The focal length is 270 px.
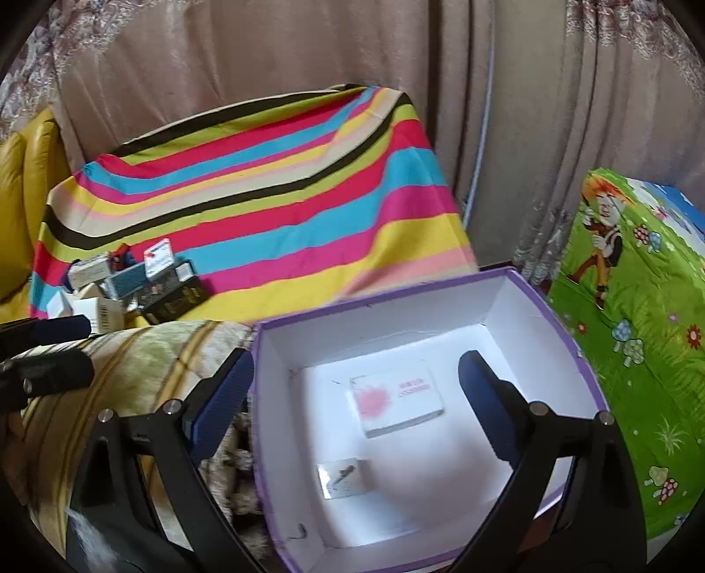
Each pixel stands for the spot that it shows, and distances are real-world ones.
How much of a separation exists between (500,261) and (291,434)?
106.5 centimetres

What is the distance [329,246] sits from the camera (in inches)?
12.76

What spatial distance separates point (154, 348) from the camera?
0.553 ft

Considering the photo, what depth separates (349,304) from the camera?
26.6cm

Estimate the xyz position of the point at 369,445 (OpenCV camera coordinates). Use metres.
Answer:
(0.014, 0.189, 0.257)

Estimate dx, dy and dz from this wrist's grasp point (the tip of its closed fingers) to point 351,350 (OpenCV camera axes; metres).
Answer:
(-0.008, 0.057, 0.197)

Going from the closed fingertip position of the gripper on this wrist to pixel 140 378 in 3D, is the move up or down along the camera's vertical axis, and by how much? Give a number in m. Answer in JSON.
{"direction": "down", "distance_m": 0.038}

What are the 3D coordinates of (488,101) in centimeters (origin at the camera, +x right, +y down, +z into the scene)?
(32.7, -43.2, 51.7)

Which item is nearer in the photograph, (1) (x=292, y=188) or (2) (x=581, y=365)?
(2) (x=581, y=365)

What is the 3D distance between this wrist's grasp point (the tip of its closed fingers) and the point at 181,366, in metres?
0.144

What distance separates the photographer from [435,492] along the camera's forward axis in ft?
0.693

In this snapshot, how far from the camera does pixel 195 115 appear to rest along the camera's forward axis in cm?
55.4

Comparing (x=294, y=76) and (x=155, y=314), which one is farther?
(x=294, y=76)

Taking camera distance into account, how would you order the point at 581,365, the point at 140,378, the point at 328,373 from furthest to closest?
the point at 328,373
the point at 581,365
the point at 140,378

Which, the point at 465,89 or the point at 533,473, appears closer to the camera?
the point at 533,473

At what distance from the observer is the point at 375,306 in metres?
0.277

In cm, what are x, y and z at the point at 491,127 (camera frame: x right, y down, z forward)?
(36.7, -40.2, 59.9)

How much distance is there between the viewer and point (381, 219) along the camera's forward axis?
0.965ft

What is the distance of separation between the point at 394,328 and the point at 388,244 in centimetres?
10.6

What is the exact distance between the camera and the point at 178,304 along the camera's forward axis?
0.252 metres

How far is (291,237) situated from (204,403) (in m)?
0.294

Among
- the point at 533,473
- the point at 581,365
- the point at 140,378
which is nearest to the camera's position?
the point at 533,473

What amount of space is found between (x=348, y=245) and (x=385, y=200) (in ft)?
0.223

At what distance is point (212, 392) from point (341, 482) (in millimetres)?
203

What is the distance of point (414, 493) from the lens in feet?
0.699

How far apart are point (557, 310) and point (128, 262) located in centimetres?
82.4

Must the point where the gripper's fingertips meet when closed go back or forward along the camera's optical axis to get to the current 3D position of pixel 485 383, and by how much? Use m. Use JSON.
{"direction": "back", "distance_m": 0.043}
